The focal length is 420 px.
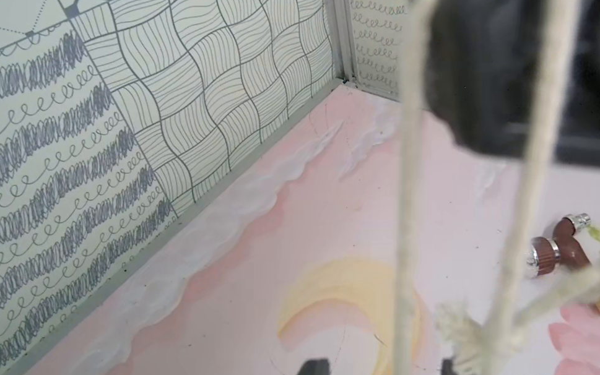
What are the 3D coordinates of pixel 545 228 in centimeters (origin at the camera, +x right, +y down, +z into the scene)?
(29.8, 4.8, 46.4)

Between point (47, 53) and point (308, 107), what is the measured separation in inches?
15.83

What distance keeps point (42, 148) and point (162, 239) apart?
0.189 meters

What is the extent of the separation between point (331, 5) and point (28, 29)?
1.494ft

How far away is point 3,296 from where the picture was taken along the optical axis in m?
0.506

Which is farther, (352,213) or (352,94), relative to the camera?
(352,94)

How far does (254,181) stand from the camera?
636 millimetres

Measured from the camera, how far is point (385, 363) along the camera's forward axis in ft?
1.364

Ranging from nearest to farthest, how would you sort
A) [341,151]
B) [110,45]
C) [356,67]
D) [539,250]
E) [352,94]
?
[539,250] < [110,45] < [341,151] < [352,94] < [356,67]

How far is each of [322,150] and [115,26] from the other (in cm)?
30.5

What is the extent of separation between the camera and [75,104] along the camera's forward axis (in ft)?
1.584

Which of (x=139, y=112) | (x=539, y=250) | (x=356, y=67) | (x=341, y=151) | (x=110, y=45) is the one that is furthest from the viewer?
(x=356, y=67)

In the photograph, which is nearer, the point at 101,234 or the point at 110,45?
the point at 110,45

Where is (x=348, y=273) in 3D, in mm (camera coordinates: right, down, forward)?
(60, 91, 494)

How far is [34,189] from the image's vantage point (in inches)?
19.16

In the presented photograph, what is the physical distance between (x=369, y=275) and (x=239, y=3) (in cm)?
38.5

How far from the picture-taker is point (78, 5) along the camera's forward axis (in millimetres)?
451

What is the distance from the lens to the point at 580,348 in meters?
0.372

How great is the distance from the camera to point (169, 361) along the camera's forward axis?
18.83 inches

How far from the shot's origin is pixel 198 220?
0.606m

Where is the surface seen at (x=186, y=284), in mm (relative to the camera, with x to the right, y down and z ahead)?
(-124, 103, 539)

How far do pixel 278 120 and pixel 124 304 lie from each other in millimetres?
340
